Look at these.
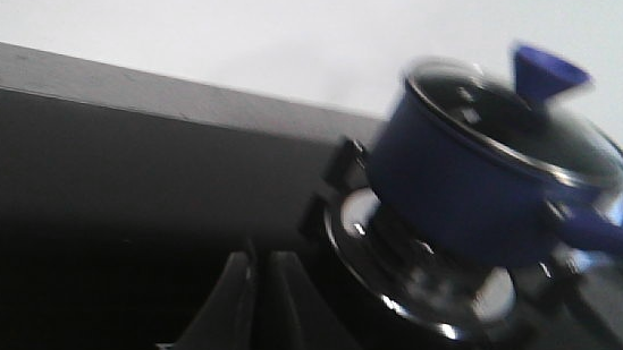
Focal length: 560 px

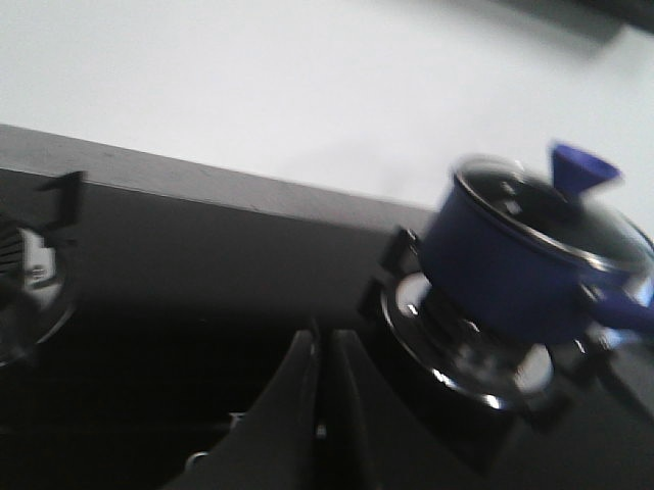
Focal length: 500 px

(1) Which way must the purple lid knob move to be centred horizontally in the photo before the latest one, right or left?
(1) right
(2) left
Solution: 2
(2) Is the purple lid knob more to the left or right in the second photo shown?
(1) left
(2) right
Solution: 2
